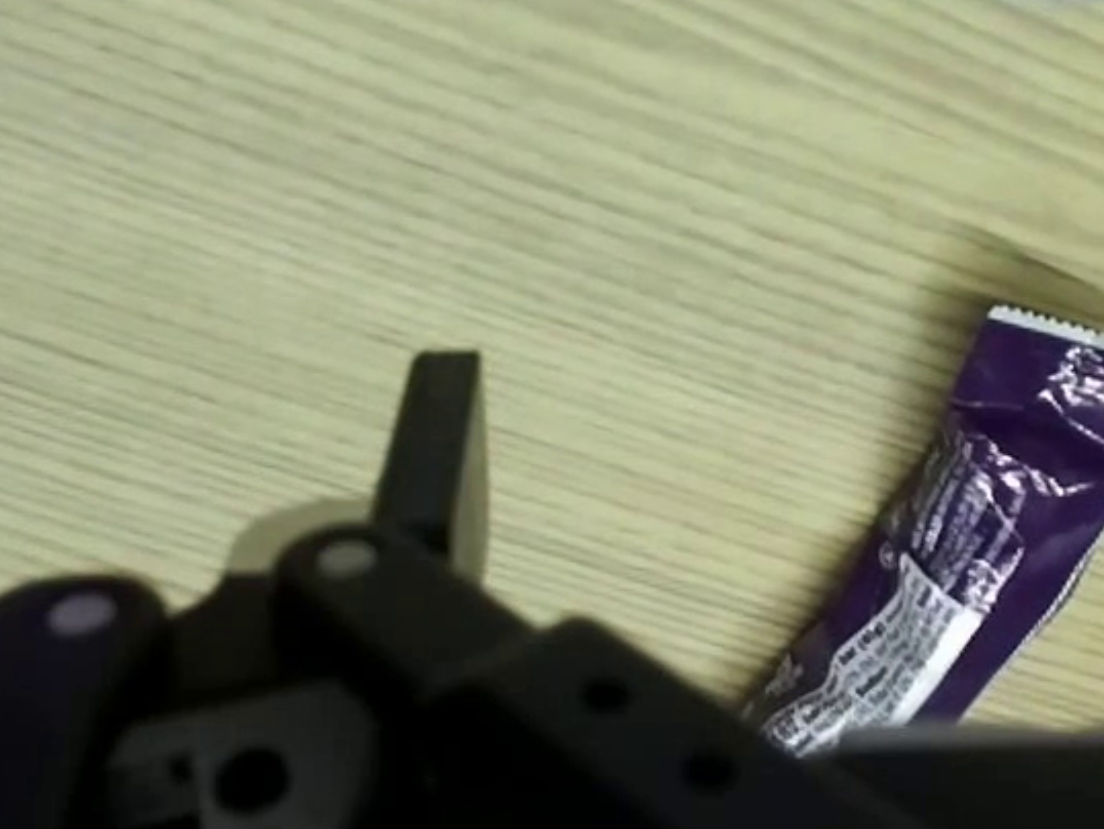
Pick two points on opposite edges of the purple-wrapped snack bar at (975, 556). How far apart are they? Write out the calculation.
Actual span ≈ 3.9 cm
Edge pixels: (891, 504), (1060, 609)
Span in pixels = √((1060 - 891)² + (609 - 504)²) = 199 px
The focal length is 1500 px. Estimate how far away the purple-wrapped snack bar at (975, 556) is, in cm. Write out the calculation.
Distance = focal length × actual span / span in pixels = 1500 × 3.9 / 199 = 29.4 cm
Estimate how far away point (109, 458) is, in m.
0.310
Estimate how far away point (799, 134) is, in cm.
28.1
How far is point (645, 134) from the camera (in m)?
0.281
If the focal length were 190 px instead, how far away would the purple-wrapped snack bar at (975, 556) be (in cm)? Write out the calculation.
Distance = focal length × actual span / span in pixels = 190 × 3.9 / 199 = 3.7 cm
